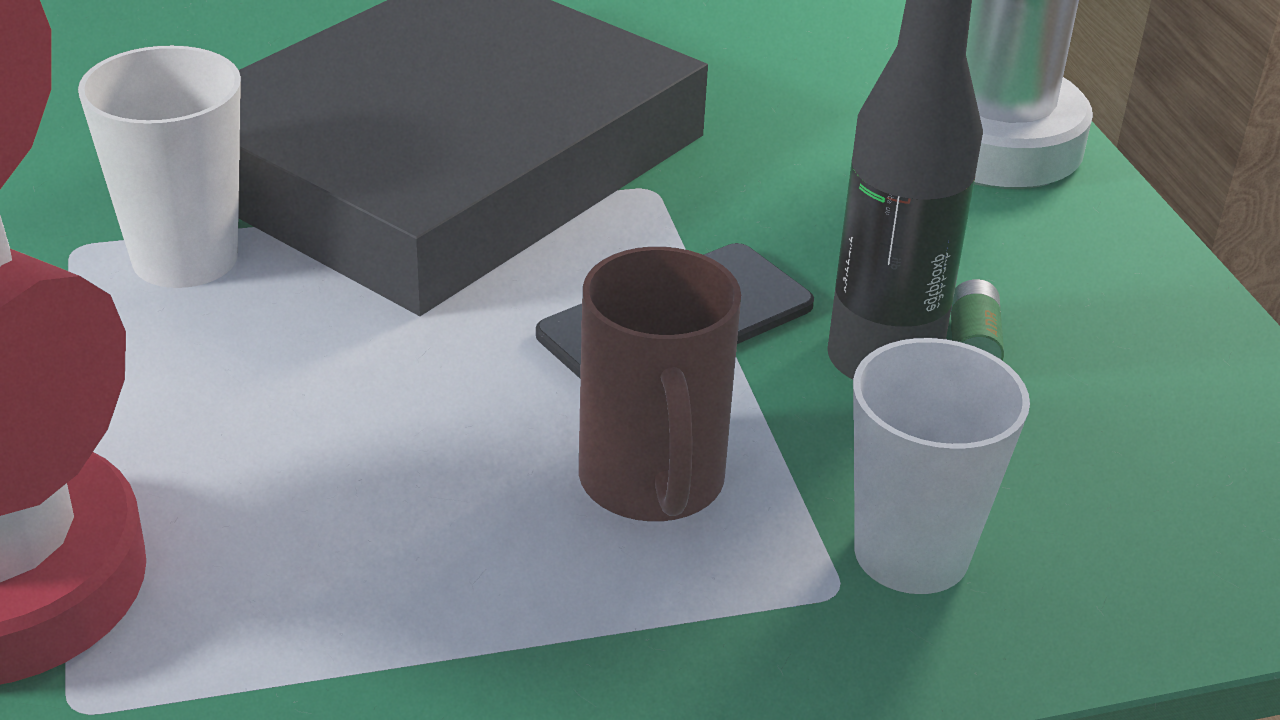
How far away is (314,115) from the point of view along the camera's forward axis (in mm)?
1004

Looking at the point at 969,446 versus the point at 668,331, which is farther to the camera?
the point at 668,331

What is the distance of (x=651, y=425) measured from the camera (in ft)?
2.591

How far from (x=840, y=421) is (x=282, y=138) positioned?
1.142ft

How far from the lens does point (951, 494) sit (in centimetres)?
74.8

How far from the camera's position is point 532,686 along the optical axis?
74.3 centimetres

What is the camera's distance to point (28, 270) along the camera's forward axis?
66.9cm

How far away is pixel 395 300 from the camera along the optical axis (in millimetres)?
949

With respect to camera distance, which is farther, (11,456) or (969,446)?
(969,446)

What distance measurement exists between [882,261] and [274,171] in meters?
0.336

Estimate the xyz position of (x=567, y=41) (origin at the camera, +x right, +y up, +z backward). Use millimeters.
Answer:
(-44, 194, -1086)

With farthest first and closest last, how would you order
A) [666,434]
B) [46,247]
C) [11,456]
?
[46,247] → [666,434] → [11,456]

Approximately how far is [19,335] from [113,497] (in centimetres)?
13.3

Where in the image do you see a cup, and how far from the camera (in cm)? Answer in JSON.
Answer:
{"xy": [170, 159], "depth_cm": 89.7}

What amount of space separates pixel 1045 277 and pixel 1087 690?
1.009ft

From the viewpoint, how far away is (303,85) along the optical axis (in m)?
1.031

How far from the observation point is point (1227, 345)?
37.46 inches

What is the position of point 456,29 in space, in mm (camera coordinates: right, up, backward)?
(-113, 203, -1092)
